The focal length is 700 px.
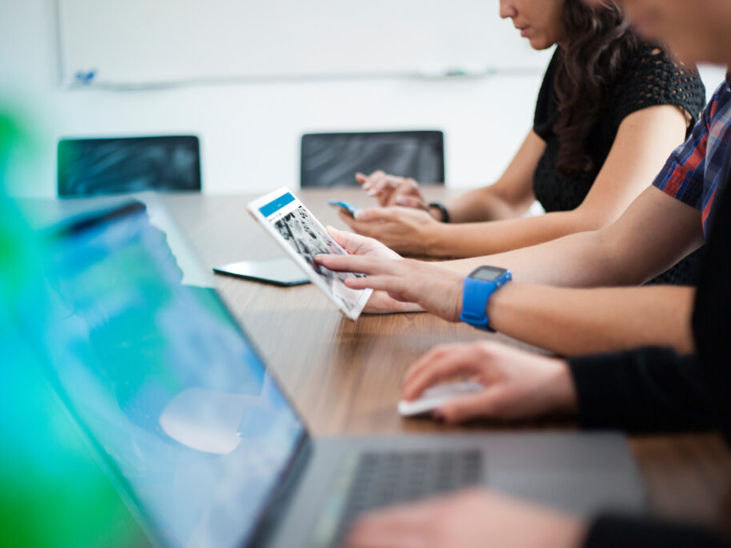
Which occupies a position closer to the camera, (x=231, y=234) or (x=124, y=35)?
(x=231, y=234)

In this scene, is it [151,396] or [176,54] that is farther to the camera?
[176,54]

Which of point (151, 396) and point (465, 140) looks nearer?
point (151, 396)

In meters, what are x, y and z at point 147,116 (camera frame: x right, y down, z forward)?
(-1.17, -0.84, 3.75)

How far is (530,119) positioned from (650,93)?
237 cm

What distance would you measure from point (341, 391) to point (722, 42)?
449mm

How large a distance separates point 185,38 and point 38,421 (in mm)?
3245

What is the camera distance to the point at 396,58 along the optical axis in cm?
351

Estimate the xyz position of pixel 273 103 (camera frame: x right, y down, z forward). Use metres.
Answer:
(-0.48, -0.90, 3.67)

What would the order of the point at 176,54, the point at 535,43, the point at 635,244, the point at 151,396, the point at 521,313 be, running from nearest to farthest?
the point at 151,396 < the point at 521,313 < the point at 635,244 < the point at 535,43 < the point at 176,54

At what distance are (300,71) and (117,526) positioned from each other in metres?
3.25

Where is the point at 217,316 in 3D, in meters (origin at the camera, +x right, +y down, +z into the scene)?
(-0.15, 0.04, 0.71)

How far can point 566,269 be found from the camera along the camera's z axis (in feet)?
3.41

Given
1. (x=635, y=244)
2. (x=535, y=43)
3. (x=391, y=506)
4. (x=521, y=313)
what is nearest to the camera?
(x=391, y=506)

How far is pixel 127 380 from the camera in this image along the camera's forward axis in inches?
23.5

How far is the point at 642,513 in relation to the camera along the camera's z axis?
45 cm

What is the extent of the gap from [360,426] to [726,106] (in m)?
0.68

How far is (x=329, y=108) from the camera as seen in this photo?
3650mm

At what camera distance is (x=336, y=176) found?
2.48 meters

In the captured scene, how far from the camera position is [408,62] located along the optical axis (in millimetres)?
3514

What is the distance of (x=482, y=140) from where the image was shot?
365cm

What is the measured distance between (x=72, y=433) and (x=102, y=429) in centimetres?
13

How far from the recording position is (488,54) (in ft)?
11.4
